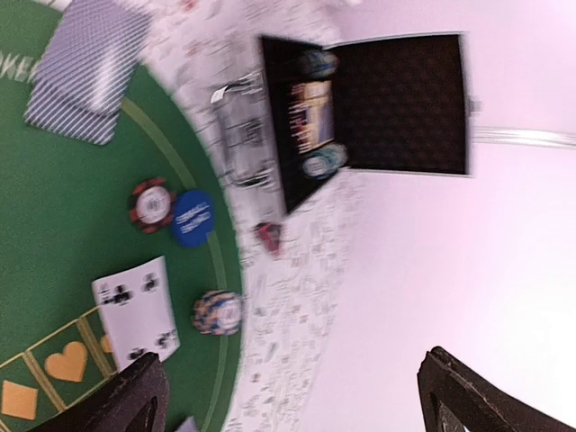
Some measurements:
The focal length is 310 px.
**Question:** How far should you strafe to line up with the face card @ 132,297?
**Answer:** Roughly 11.4 centimetres left.

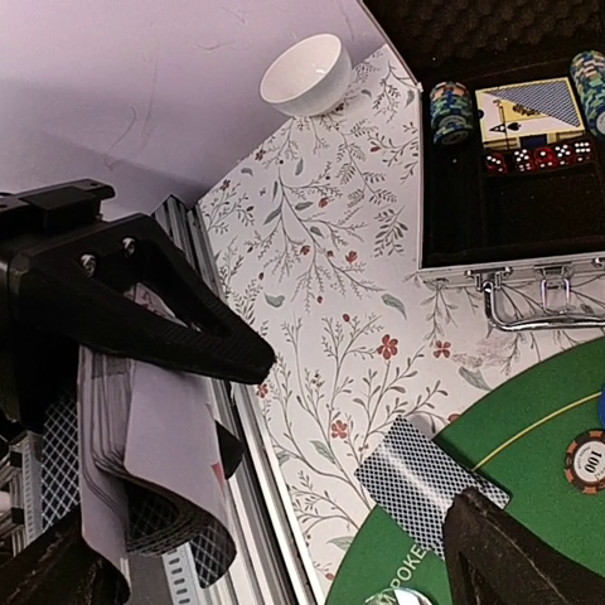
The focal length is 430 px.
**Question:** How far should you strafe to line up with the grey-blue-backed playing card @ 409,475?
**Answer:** Roughly 9.5 centimetres right.

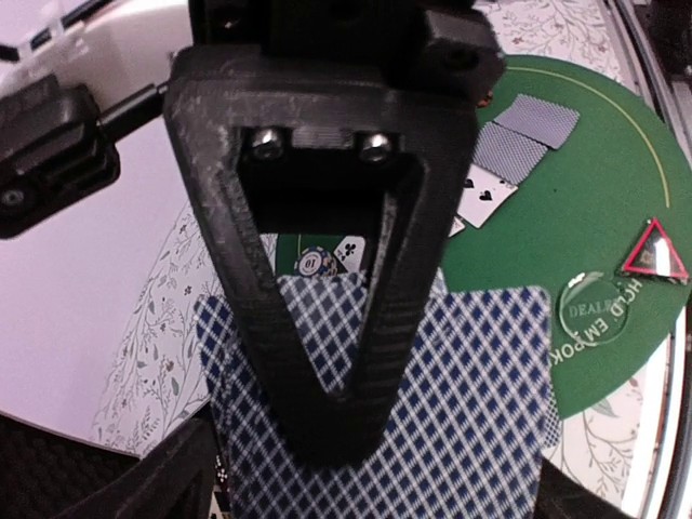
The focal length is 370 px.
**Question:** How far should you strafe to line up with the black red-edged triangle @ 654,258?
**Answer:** Roughly 25.3 centimetres right.

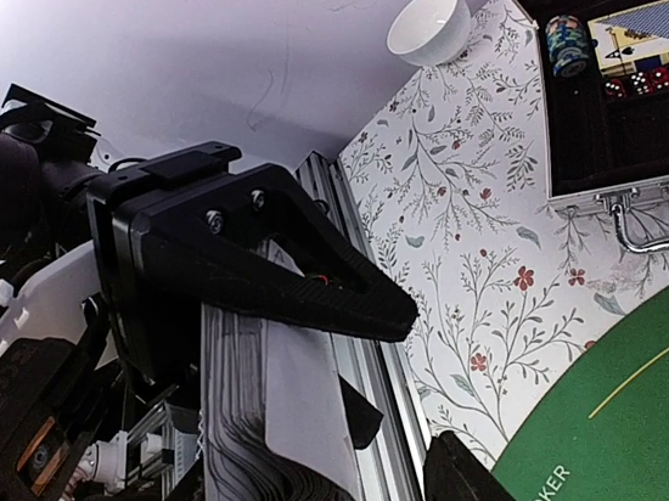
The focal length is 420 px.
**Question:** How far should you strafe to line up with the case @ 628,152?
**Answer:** Roughly 22.9 centimetres right.

